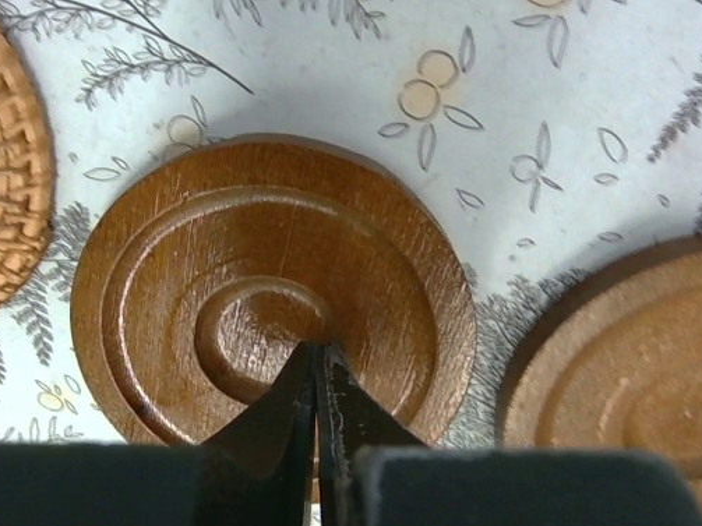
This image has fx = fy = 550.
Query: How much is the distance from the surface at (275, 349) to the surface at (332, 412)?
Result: Roughly 5.7 centimeters
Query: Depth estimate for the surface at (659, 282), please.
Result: Roughly 13.8 centimeters
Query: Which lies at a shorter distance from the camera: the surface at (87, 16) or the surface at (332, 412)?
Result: The surface at (332, 412)
